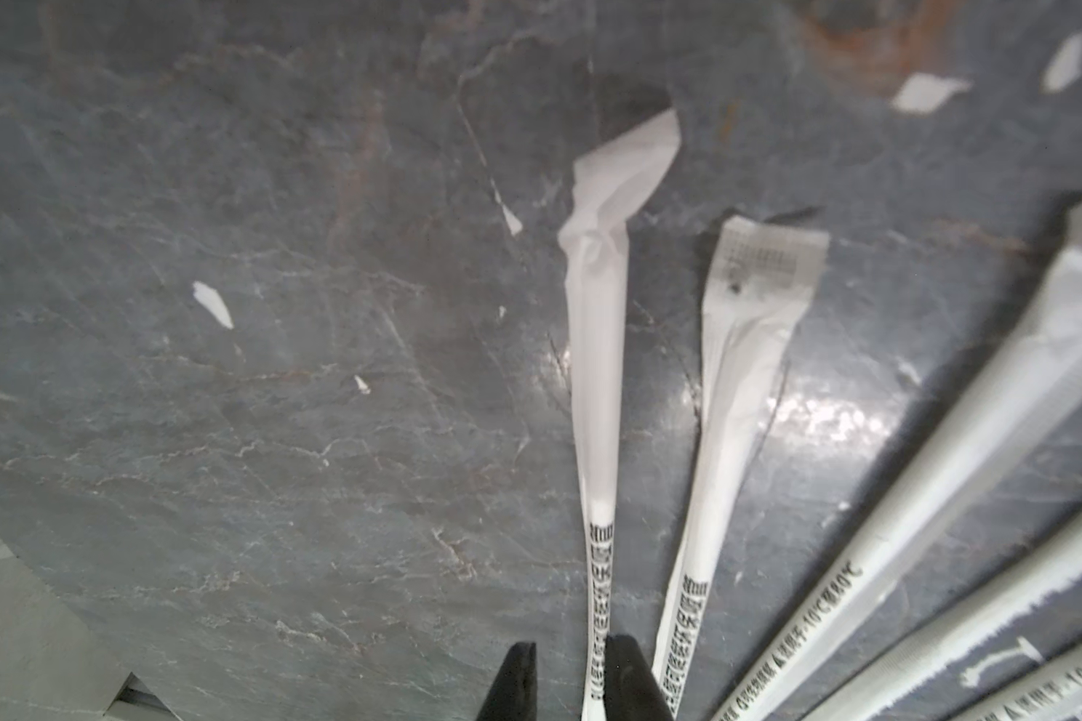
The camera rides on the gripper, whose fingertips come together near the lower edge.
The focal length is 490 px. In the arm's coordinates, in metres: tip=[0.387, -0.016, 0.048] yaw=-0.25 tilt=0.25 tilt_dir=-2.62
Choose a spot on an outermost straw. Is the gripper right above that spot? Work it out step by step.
Outermost straw: at (598, 447)
Going straight down, the gripper lands at: (592, 544)
Offset right in the image ≈ 0.001 m
Offset up in the image ≈ 0.029 m
Image right, in the arm's axes = (cos(yaw), sin(yaw)) = (cos(-0.25), sin(-0.25)) = (0.969, -0.247)
Image up, in the arm's axes = (-sin(yaw), cos(yaw)) = (0.247, 0.969)
Move = offset right · image right + offset up · image up = 0.001 · (0.969, -0.247) + 0.029 · (0.247, 0.969) = (0.008, 0.028) m
Goal = tip + move = (0.387, -0.016) + (0.008, 0.028) = (0.395, 0.012) m
Length of the move = √(0.008² + 0.028²) = 0.029 m
Lined up (within 0.02 m)? 0.029 ≥ 0.02, so no
